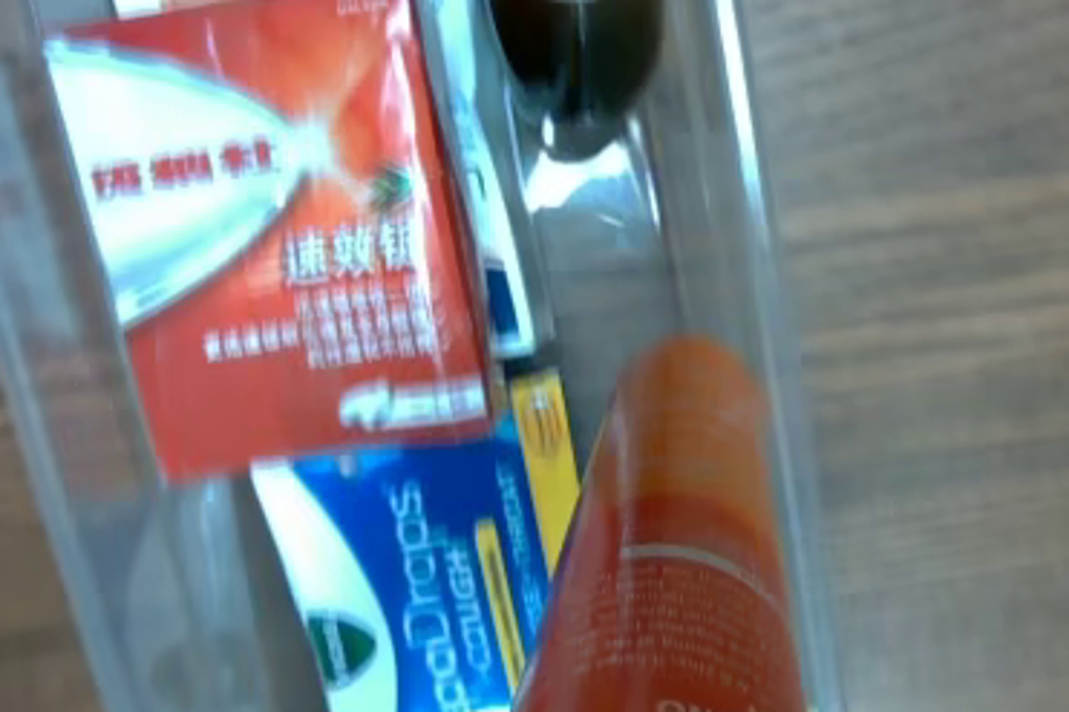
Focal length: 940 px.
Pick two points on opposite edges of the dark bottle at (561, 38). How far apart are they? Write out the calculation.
Actual size ~ 3.0 cm
Opposite edges: (499, 38), (661, 38)
Apparent size = 661 - 499 = 162 px
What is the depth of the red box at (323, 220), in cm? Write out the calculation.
Actual size ~ 7.0 cm
Opposite edges: (106, 271), (457, 189)
Apparent size = sqrt((457 - 106)**2 + (271 - 189)**2) = 360 px
Distance from the camera = focal length * actual size / apparent size = 940 * 7.0 / 360 = 18.3 cm
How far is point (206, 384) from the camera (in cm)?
18.6
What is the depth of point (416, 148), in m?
0.174
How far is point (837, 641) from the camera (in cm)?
27.5
